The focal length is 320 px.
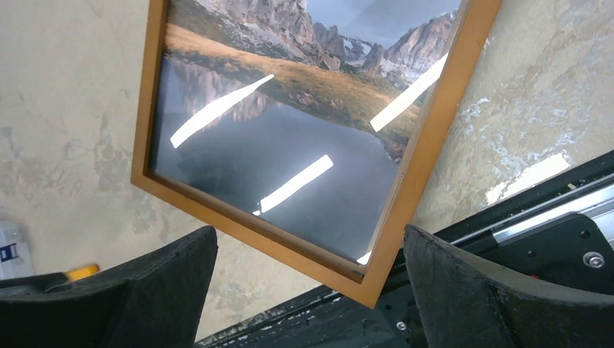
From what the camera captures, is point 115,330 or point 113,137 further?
point 113,137

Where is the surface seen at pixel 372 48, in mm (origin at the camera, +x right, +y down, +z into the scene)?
(53, -116, 279)

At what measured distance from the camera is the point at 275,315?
390 mm

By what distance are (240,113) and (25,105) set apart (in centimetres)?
40.7

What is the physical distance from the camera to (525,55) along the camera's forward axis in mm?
242

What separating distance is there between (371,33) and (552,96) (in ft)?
0.501

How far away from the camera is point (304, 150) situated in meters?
0.322

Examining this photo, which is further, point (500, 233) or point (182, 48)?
point (182, 48)

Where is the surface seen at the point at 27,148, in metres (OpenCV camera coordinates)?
(-0.471, -0.049, 0.513)

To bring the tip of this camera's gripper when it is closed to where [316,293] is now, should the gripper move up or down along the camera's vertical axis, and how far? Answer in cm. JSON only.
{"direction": "down", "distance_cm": 10.5}

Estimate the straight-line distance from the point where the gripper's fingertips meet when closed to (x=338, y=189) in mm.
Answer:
172

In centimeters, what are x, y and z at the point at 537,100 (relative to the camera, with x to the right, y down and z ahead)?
(17.7, -6.1, 24.5)

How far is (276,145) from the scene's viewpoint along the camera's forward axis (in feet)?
1.092

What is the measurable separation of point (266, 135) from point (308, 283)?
0.173 metres

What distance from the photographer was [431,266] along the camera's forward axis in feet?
0.366

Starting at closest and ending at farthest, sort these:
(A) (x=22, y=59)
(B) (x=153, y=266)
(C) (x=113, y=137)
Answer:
(B) (x=153, y=266) < (C) (x=113, y=137) < (A) (x=22, y=59)

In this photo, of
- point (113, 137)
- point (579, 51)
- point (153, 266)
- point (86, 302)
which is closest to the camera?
point (86, 302)

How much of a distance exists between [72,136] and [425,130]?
0.496m

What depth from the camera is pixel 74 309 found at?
2.34 inches

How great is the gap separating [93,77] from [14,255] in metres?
0.376

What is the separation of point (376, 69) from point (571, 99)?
0.497 feet

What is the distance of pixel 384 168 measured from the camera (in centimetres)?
29.6

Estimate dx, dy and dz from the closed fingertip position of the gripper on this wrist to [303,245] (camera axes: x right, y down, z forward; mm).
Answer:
(-9, 47, 195)

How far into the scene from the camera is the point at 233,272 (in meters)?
0.398

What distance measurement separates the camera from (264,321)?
39.8 centimetres

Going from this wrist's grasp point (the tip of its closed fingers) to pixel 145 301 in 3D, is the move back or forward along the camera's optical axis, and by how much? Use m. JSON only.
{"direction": "back", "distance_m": 0.064}

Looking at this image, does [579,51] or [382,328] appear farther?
[382,328]
